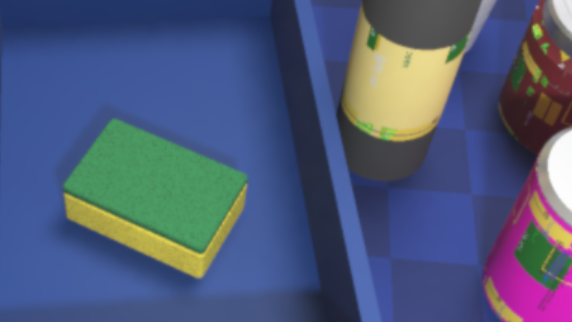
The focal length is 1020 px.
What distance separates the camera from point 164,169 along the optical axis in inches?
22.64

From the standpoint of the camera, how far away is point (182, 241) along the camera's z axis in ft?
1.797

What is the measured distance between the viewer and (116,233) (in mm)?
572

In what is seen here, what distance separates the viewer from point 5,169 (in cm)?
60.3

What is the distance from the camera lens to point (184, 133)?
634 millimetres
